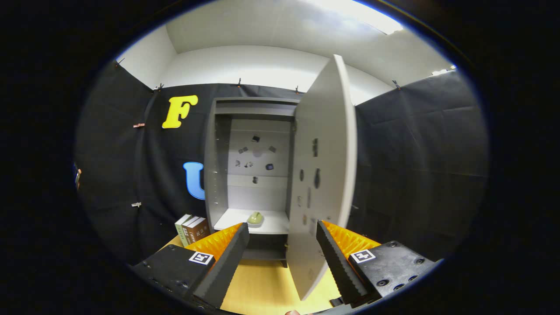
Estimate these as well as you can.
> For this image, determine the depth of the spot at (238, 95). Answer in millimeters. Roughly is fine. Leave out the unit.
947
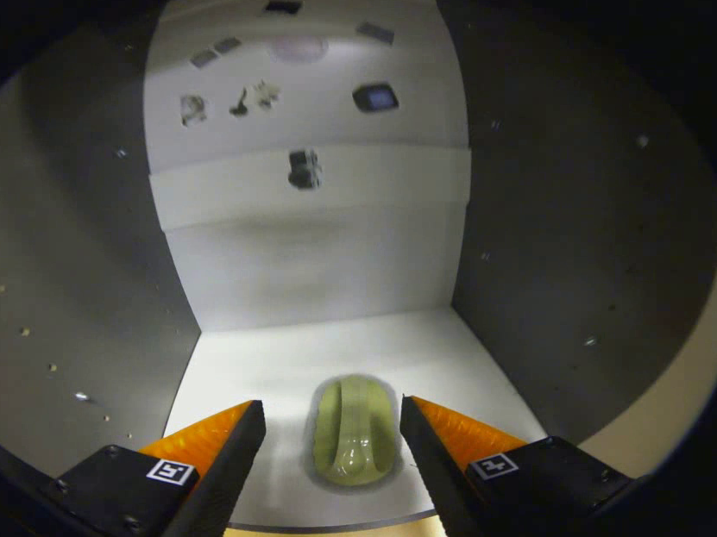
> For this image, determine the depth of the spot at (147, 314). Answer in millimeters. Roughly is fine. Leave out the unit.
206
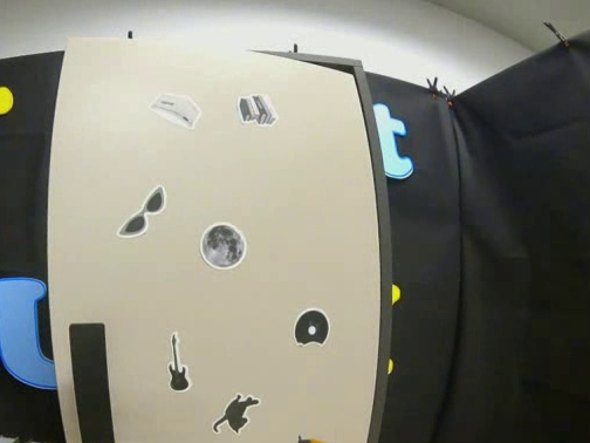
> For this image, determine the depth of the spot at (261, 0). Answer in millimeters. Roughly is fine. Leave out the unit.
1177
